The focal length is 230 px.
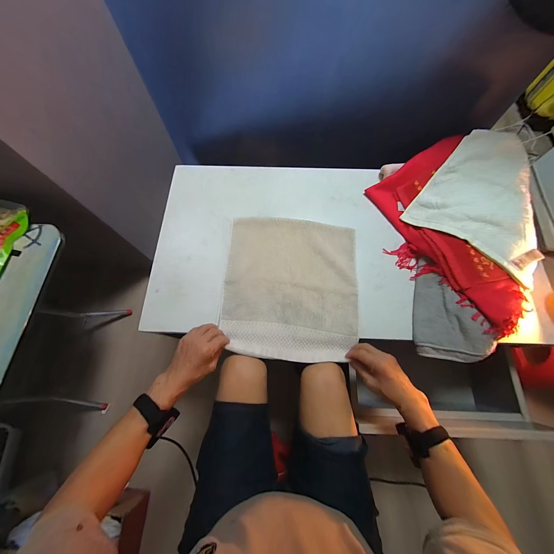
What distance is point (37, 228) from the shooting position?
55.1 centimetres

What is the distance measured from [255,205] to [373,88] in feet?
1.965

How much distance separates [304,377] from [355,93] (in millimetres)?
951

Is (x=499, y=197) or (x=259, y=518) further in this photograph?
(x=499, y=197)

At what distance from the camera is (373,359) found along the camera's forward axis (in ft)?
1.518

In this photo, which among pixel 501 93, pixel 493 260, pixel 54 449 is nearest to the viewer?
pixel 493 260

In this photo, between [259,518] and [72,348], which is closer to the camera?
[259,518]

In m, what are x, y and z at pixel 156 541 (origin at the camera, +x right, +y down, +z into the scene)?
(-0.378, 0.830, 0.730)

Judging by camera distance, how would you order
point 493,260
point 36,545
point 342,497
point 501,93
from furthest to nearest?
point 501,93
point 493,260
point 342,497
point 36,545

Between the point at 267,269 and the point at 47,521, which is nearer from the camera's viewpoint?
the point at 47,521

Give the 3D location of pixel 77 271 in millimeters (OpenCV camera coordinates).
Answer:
(-707, -18, 827)

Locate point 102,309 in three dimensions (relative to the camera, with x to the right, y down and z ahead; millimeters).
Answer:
(-699, 129, 933)

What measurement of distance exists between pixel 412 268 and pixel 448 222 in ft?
0.431

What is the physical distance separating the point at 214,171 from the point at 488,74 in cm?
76.1

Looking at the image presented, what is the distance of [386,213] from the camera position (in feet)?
2.136

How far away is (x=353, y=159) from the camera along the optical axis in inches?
37.25

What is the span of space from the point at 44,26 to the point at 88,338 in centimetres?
89.5

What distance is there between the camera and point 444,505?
348 millimetres

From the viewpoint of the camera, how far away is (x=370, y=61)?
757 mm

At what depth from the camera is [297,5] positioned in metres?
0.731

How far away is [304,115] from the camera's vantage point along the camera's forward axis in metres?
0.922

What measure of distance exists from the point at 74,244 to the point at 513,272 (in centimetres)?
121.9

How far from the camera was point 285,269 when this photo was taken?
595 millimetres
